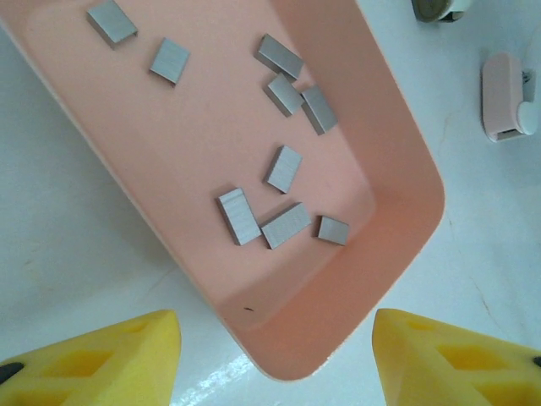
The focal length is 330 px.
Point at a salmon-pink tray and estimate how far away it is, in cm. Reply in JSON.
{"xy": [397, 228], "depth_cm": 18.2}
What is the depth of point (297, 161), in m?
0.17
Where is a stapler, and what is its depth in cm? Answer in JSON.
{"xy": [505, 97], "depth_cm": 25.4}
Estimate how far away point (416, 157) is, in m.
0.17
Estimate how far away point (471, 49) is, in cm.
27.1
